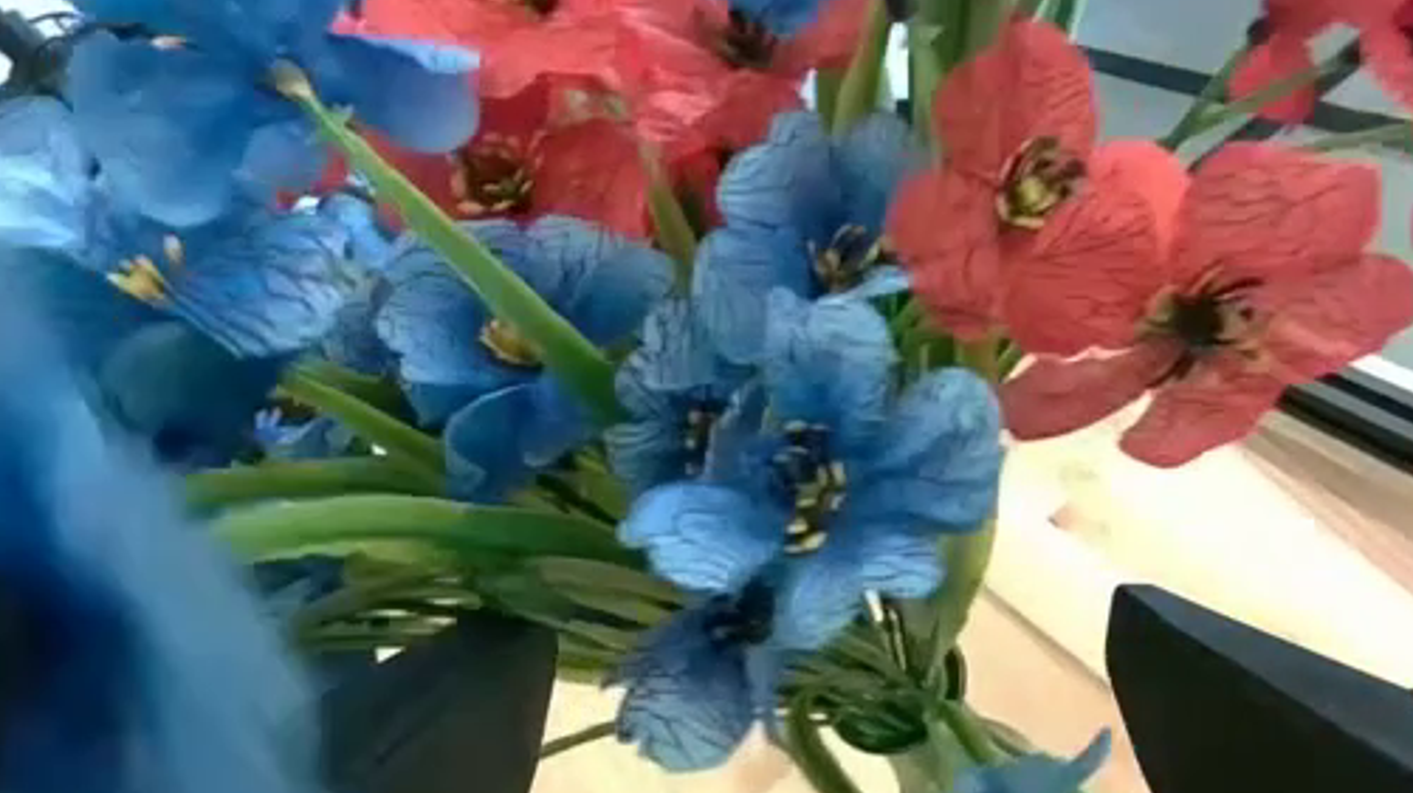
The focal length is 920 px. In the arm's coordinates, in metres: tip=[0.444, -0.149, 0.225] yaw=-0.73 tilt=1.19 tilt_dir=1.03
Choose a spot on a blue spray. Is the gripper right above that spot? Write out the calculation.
Blue spray: pixel (774, 472)
Going straight down, the gripper lands at: (855, 631)
Gap right in the picture ≈ 0.005 m, ignoring height (the point only appears left of the landing spot because of the viewpoint)
Gap up in the picture ≈ -0.004 m
Picture right, in the arm's axes = (cos(yaw), sin(yaw)) = (cos(-0.73), sin(-0.73)) = (0.745, -0.667)
Picture up, in the arm's axes = (-sin(yaw), cos(yaw)) = (0.667, 0.745)
Move = gap right × picture right + gap up × picture up = 0.005 × (0.745, -0.667) + (-0.004) × (0.667, 0.745) = (0.001, -0.006) m
Goal = tip + move = (0.444, -0.149) + (0.001, -0.006) = (0.445, -0.155) m
Length of the move = √(0.001² + (-0.006)²) = 0.006 m
Lined up (within 0.02 m)? 0.006 < 0.02, so yes
